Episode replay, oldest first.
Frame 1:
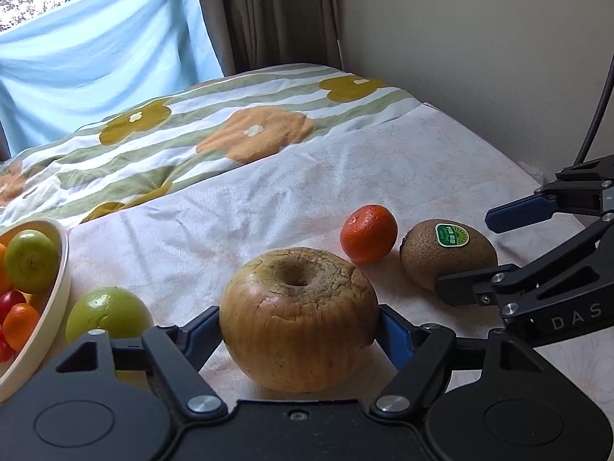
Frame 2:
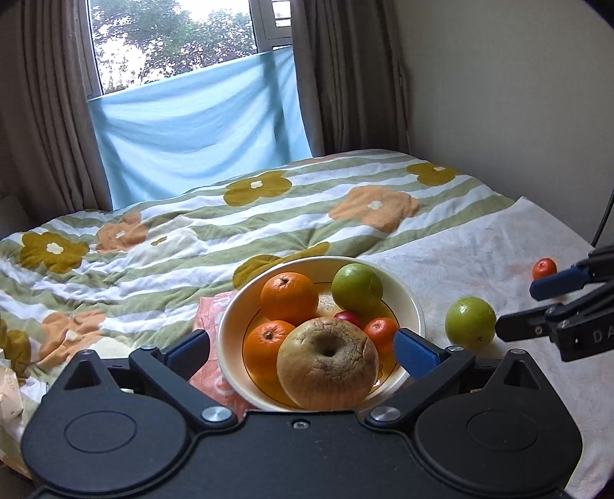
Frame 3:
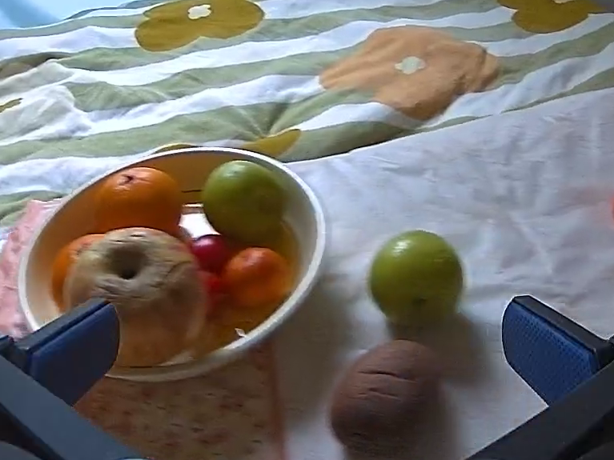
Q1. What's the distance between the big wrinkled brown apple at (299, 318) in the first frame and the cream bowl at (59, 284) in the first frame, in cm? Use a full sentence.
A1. The straight-line distance between the big wrinkled brown apple at (299, 318) in the first frame and the cream bowl at (59, 284) in the first frame is 17.6cm.

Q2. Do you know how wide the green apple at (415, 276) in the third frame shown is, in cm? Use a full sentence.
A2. Measured across, the green apple at (415, 276) in the third frame shown comes to 5.1cm.

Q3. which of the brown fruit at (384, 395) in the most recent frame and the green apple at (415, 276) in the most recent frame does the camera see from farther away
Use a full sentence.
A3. As for the brown fruit at (384, 395) in the most recent frame and the green apple at (415, 276) in the most recent frame, the farther away is the green apple.

